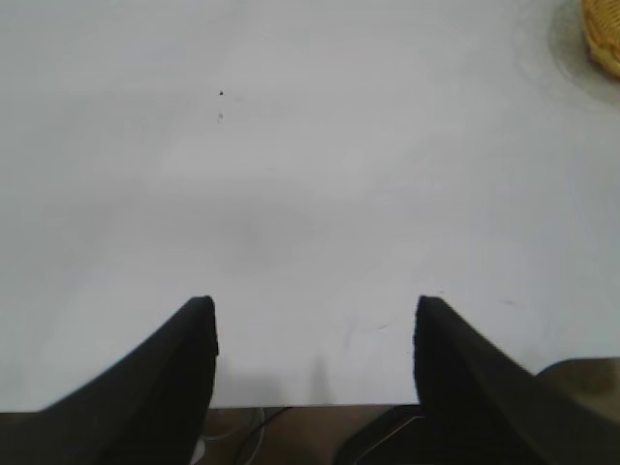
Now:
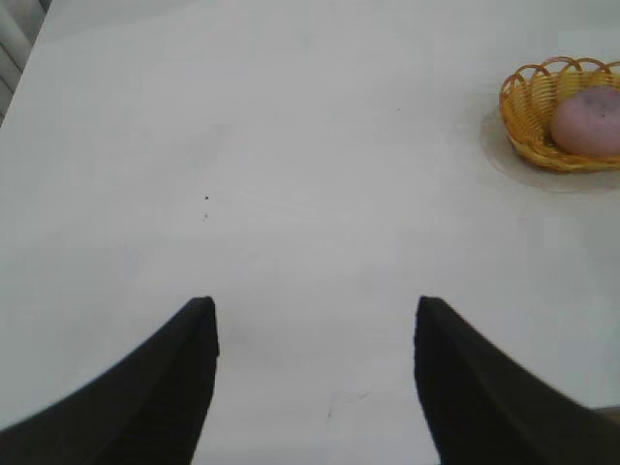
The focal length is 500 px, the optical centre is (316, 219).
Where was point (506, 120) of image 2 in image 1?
[587, 15]
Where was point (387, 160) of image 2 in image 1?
[433, 56]
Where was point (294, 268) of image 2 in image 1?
[317, 182]
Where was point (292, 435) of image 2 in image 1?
[304, 361]
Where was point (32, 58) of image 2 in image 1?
out of view
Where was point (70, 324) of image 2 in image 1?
[74, 227]
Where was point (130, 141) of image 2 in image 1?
[134, 14]
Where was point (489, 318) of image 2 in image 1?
[528, 254]
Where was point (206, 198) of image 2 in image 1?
[221, 93]
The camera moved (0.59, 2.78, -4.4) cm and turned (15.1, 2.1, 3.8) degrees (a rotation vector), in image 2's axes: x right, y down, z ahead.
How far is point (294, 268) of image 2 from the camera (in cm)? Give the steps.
Match in image 1: (317, 182)
Lens distortion: small
Without the rotation = (317, 182) rotated by (-15.1, -2.1, -3.8) degrees = (300, 316)
Disparity in y = 316 − 268 = 48 px
Pixels from centre = 316 − 219 = 97 px
Depth = (focal length × move down − pixels from centre × move ahead) ÷ disparity = (500 × 2.78 − 97 × (-4.4)) ÷ 48 = (1390 − (-426.8)) ÷ 48 = 1816.8 ÷ 48 = 37.9 cm
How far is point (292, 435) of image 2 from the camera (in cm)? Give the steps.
Match in image 1: (304, 361)
Lens distortion: small
Without the rotation = (304, 361) rotated by (-15.1, -2.1, -3.8) degrees = (298, 520)
Disparity in y = 520 − 435 = 85 px
Pixels from centre = 520 − 219 = 301 px
Depth = (focal length × move down − pixels from centre × move ahead) ÷ disparity = (500 × 2.78 − 301 × (-4.4)) ÷ 85 = (1390 − (-1324.4)) ÷ 85 = 2714.4 ÷ 85 = 31.9 cm
